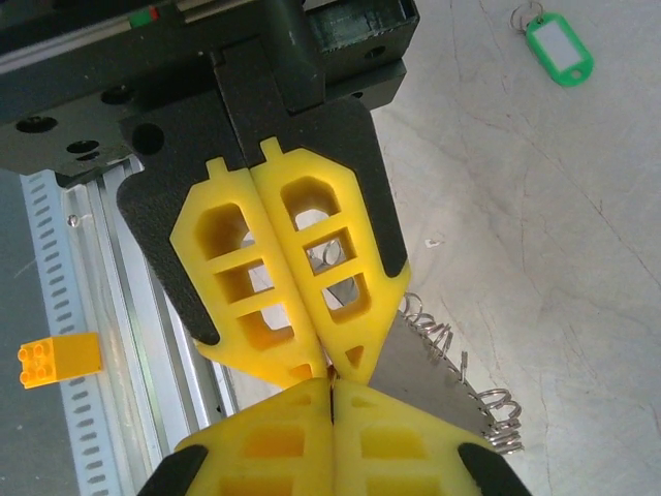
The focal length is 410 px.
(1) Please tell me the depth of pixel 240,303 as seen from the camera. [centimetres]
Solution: 8.9
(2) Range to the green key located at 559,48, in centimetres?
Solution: 23.6
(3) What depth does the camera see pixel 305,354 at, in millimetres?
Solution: 94
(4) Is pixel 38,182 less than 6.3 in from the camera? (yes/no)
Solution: no
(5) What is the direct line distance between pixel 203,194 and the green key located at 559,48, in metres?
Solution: 0.248
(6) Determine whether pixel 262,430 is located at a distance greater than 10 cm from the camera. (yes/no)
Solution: no
